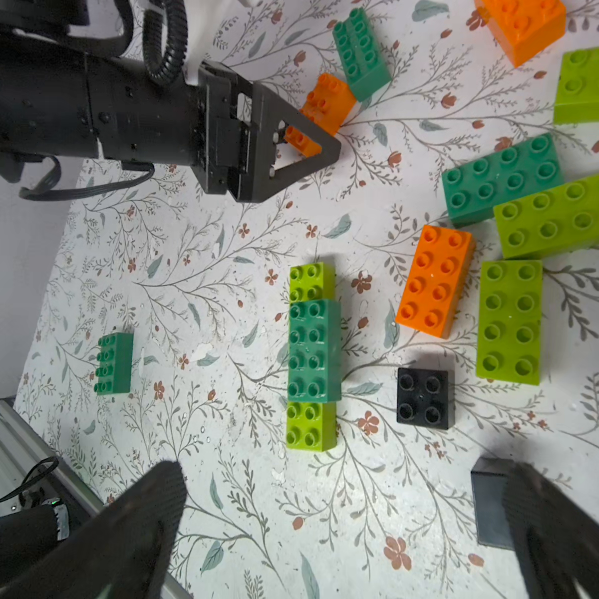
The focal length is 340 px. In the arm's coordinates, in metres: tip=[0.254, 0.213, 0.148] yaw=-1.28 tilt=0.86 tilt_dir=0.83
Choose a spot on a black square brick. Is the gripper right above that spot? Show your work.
Black square brick: pixel (423, 408)
Going straight down, the gripper lands at: (458, 431)
Offset right in the picture ~ -0.015 m
Offset up in the picture ~ 0.014 m
Picture right, in the arm's axes = (cos(yaw), sin(yaw)) = (cos(-1.28), sin(-1.28)) = (0.287, -0.958)
Picture up, in the arm's axes = (-sin(yaw), cos(yaw)) = (0.958, 0.287)
Move = offset right * picture right + offset up * picture up = -0.015 * (0.287, -0.958) + 0.014 * (0.958, 0.287) = (0.009, 0.018) m
Target = tip + move = (0.254, 0.213) + (0.009, 0.018) = (0.263, 0.231) m
Distance to move = sqrt(0.009**2 + 0.018**2) = 0.02012 m
Lined up (within 0.02 m)? 0.02012 >= 0.02, so no
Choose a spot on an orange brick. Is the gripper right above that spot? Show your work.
Orange brick: pixel (446, 246)
Going straight down, the gripper lands at: (458, 431)
Offset right in the picture ~ 0.006 m (measured in the arm's xy plane; from this camera angle, the point appears left of the landing spot)
Offset up in the picture ~ 0.106 m
Picture right, in the arm's axes = (cos(yaw), sin(yaw)) = (cos(-1.28), sin(-1.28)) = (0.287, -0.958)
Picture up, in the arm's axes = (-sin(yaw), cos(yaw)) = (0.958, 0.287)
Move = offset right * picture right + offset up * picture up = 0.006 * (0.287, -0.958) + 0.106 * (0.958, 0.287) = (0.103, 0.025) m
Target = tip + move = (0.254, 0.213) + (0.103, 0.025) = (0.357, 0.238) m
Distance to move = sqrt(0.103**2 + 0.025**2) = 0.106 m
Lined up (within 0.02 m)? 0.106 >= 0.02, so no
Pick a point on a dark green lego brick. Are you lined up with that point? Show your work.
Dark green lego brick: pixel (506, 175)
Going straight down, the gripper lands at: (458, 431)
Offset right in the picture ~ 0.043 m
Offset up in the picture ~ 0.141 m
Picture right, in the arm's axes = (cos(yaw), sin(yaw)) = (cos(-1.28), sin(-1.28)) = (0.287, -0.958)
Picture up, in the arm's axes = (-sin(yaw), cos(yaw)) = (0.958, 0.287)
Move = offset right * picture right + offset up * picture up = 0.043 * (0.287, -0.958) + 0.141 * (0.958, 0.287) = (0.147, -0.001) m
Target = tip + move = (0.254, 0.213) + (0.147, -0.001) = (0.401, 0.212) m
Distance to move = sqrt(0.147**2 + (-0.001)**2) = 0.147 m
Lined up (within 0.02 m)? 0.147 >= 0.02, so no
